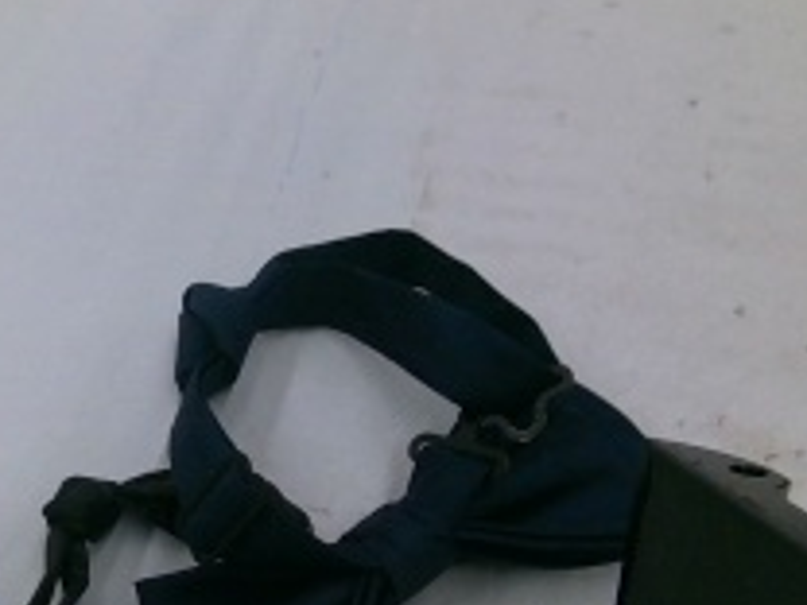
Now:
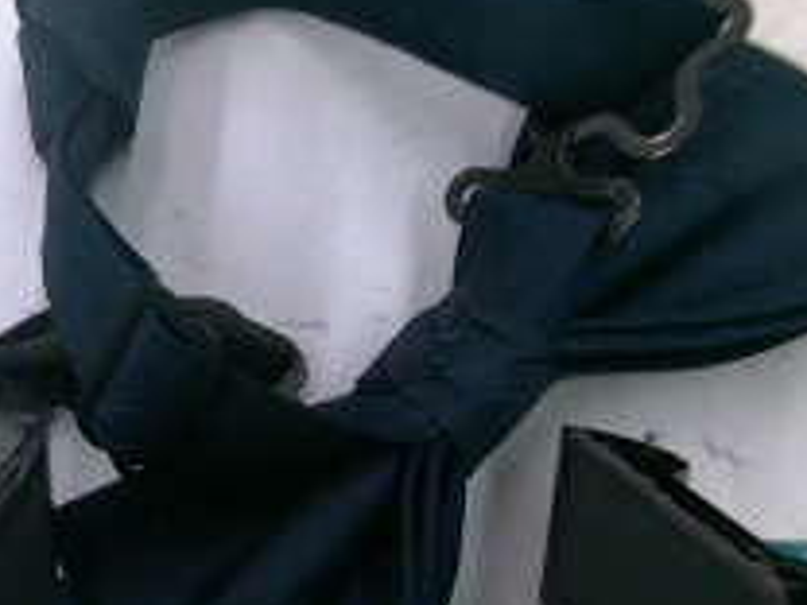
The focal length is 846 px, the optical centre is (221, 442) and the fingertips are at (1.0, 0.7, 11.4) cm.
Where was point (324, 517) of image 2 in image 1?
[302, 600]
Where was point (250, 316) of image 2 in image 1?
[285, 495]
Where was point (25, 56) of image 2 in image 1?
[181, 327]
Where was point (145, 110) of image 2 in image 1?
[244, 369]
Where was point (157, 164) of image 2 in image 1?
[244, 402]
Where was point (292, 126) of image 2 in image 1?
[330, 396]
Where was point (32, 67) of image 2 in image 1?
[185, 334]
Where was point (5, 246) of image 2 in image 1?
[143, 430]
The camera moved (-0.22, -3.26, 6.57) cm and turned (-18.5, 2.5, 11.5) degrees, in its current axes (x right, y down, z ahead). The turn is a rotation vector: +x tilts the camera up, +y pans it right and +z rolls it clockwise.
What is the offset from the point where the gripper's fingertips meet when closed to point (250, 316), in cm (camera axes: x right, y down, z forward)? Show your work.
Match in image 1: (285, 495)
Lens distortion: small
Corrected for the turn = (285, 495) rotated by (18.5, -2.5, -11.5) degrees = (231, 208)
Disparity in y = 208 − 316 = -108 px
Pixels from centre = 208 − 442 = -234 px
Depth = (focal length × move down − pixels from centre × move ahead) ÷ disparity = (846 × (-3.26) − (-234) × 6.57) ÷ (-108) = (-2757.96 − (-1537.38)) ÷ (-108) = -1220.58 ÷ (-108) = 11.3 cm
Right of the camera = (x − centre x) × depth ÷ focal length = (250 − 221) × 11.3 ÷ 846 = 0.4 cm
Down from the camera = (y − centre y) × depth ÷ focal length = (316 − 442) × 11.3 ÷ 846 = -1.7 cm
Offset = (right, down, depth) − fingertips = (0.4, -1.7, 11.3) − (1.0, 0.7, 11.4) = (-0.6, -2.4, -0.1) cm
If I closed now, would that point be between the fingertips? no
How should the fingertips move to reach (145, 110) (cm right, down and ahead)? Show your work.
Match in image 1: (244, 369)
Lens distortion: small
Corrected for the turn = (244, 369) rotated by (18.5, -2.5, -11.5) degrees = (162, 78)
Disparity in y = 78 − 110 = -32 px
Pixels from centre = 78 − 442 = -364 px
Depth = (focal length × move down − pixels from centre × move ahead) ÷ disparity = (846 × (-3.26) − (-364) × 6.57) ÷ (-32) = (-2757.96 − (-2391.48)) ÷ (-32) = -366.48 ÷ (-32) = 11.5 cm
Right of the camera = (x − centre x) × depth ÷ focal length = (145 − 221) × 11.5 ÷ 846 = -1.0 cm
Down from the camera = (y − centre y) × depth ÷ focal length = (110 − 442) × 11.5 ÷ 846 = -4.5 cm
Offset = (right, down, depth) − fingertips = (-1.0, -4.5, 11.5) − (1.0, 0.7, 11.4) = (-2.0, -5.2, 0.1) cm
If I closed now, would that point be between the fingertips? no
